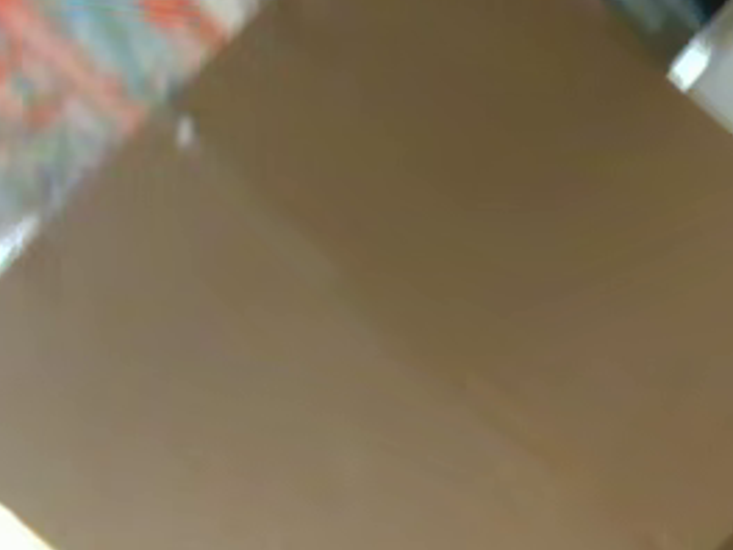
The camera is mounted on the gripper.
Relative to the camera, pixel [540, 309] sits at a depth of 95 centimeters.
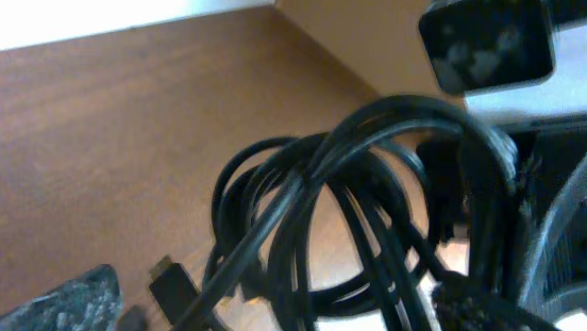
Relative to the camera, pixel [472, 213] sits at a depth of 12 centimeters.
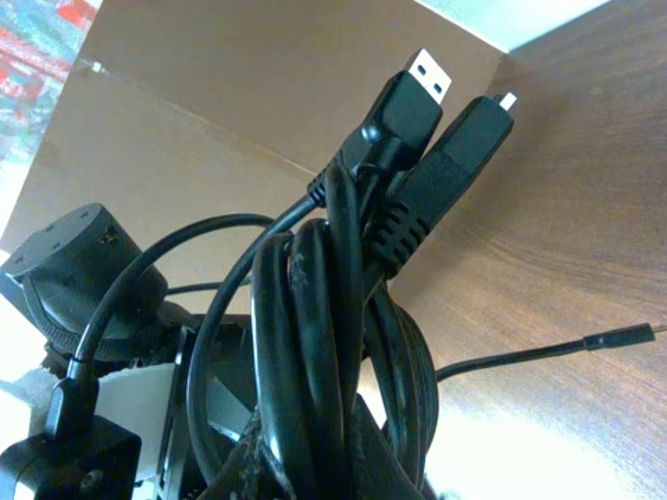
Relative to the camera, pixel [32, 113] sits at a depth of 218 centimeters.
